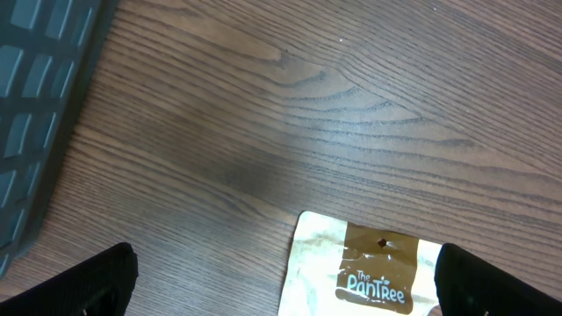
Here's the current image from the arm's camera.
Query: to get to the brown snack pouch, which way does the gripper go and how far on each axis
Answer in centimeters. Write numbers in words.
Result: Right: eight centimetres, then down: fourteen centimetres, then forward: twelve centimetres
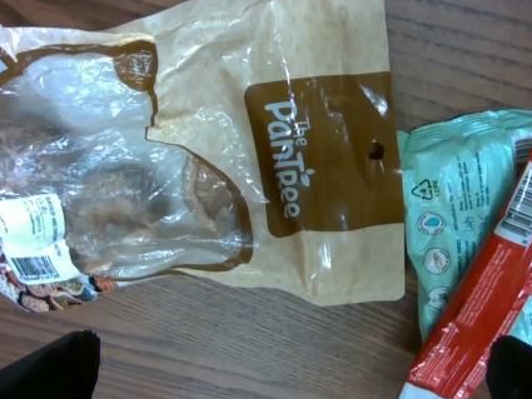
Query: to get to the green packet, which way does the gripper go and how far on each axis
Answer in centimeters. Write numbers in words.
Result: Right: seven centimetres, then up: two centimetres, then forward: ten centimetres
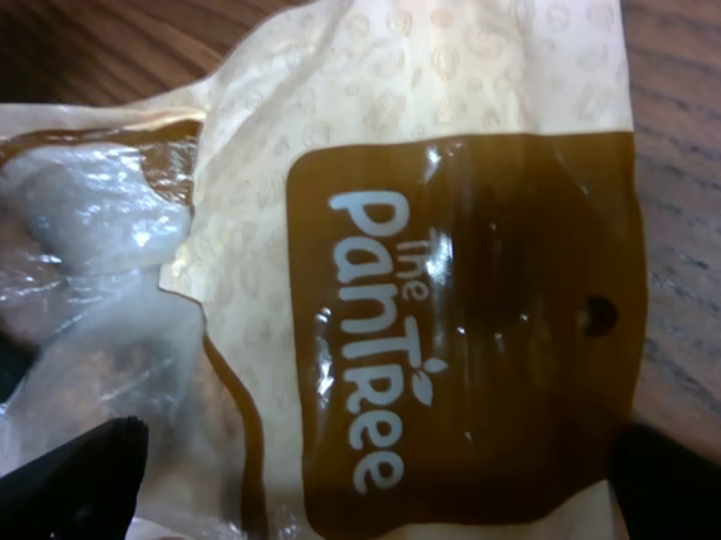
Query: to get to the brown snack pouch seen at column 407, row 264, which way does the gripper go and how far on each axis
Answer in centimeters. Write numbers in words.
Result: Right: zero centimetres, then up: four centimetres, then forward: one centimetre
